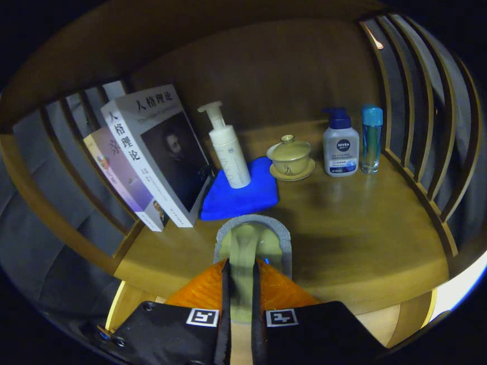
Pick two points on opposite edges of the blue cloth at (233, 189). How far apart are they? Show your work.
Actual size ≈ 12.7 cm
Endpoints: (205, 197), (275, 180)
Size in the image = √((275 − 205)² + (197 − 180)²) = 72 px
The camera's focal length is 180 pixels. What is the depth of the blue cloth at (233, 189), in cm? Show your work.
Distance = focal length × actual size ÷ size in the image = 180 × 12.7 ÷ 72 = 31.8 cm
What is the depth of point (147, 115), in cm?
22.1
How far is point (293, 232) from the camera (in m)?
0.24
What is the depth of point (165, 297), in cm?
19.7
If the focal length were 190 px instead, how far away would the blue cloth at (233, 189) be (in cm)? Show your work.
Distance = focal length × actual size ÷ size in the image = 190 × 12.7 ÷ 72 = 33.5 cm
